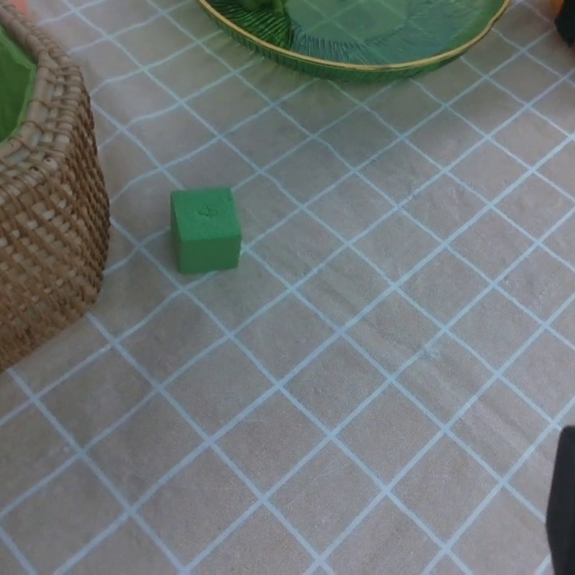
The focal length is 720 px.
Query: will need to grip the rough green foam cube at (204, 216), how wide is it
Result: approximately 3.7 cm
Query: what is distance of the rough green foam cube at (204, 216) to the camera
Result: approximately 40.1 cm
